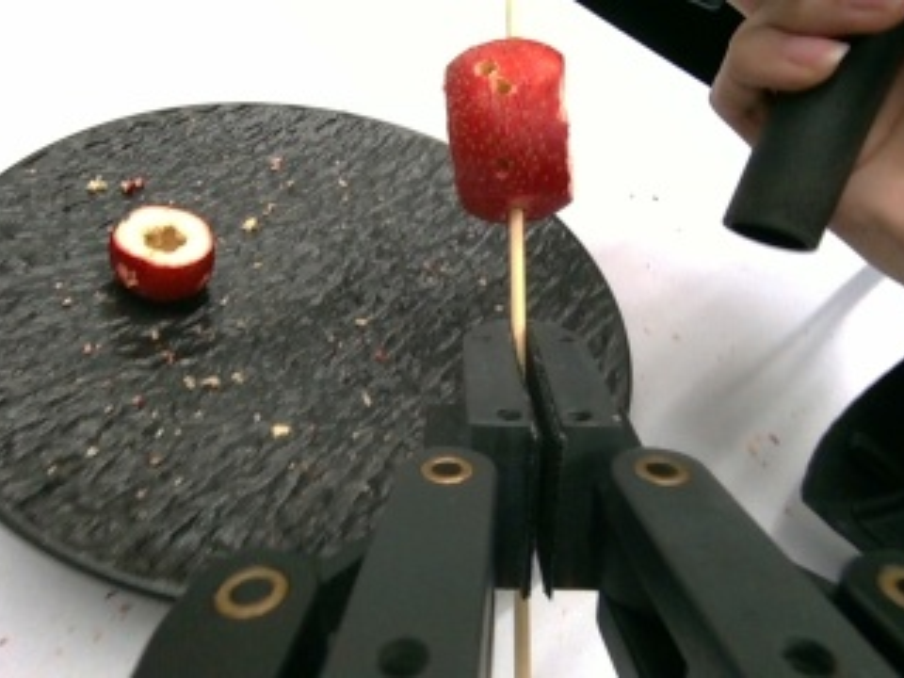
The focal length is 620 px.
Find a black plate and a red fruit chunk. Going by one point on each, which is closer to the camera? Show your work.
Black plate: pixel (103, 402), depth ≈ 15.7 cm
Red fruit chunk: pixel (507, 114), depth ≈ 9.5 cm
Compare the depths: 9.5 < 15.7
Closer: red fruit chunk
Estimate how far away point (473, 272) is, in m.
0.233
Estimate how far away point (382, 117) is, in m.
0.316
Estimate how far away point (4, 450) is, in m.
0.136
